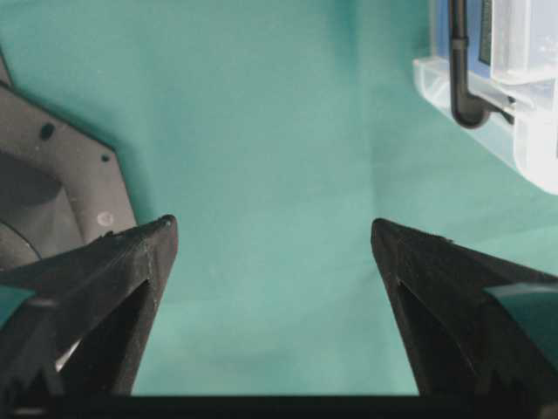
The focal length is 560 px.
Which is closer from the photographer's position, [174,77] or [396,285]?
[396,285]

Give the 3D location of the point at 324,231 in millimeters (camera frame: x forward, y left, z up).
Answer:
(439, -43, -21)

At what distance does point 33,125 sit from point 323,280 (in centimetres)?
24.9

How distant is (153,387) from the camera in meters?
0.486

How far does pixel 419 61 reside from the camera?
379 mm

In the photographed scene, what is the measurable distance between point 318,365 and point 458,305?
411 mm

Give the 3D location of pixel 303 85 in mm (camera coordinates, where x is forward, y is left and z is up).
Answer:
(385, -24, 83)

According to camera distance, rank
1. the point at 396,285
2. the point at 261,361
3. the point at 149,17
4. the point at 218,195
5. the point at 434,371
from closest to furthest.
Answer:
1. the point at 434,371
2. the point at 396,285
3. the point at 149,17
4. the point at 218,195
5. the point at 261,361

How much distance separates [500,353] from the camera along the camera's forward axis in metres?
0.091

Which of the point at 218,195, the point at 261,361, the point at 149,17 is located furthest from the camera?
the point at 261,361

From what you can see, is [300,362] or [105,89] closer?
[105,89]

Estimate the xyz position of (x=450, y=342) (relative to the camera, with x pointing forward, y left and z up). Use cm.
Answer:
(12.8, -4.2, -3.2)

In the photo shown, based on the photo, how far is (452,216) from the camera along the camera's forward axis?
0.448 metres

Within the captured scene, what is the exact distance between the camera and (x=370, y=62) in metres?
0.384

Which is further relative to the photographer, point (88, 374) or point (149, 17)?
point (149, 17)

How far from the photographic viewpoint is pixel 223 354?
48.0 centimetres

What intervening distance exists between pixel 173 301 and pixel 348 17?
0.833ft

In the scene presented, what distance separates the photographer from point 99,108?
0.375 m

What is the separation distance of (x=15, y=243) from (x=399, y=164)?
0.273m

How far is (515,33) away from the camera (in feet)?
0.759

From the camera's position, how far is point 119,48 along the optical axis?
360 millimetres

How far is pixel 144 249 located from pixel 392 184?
320 millimetres
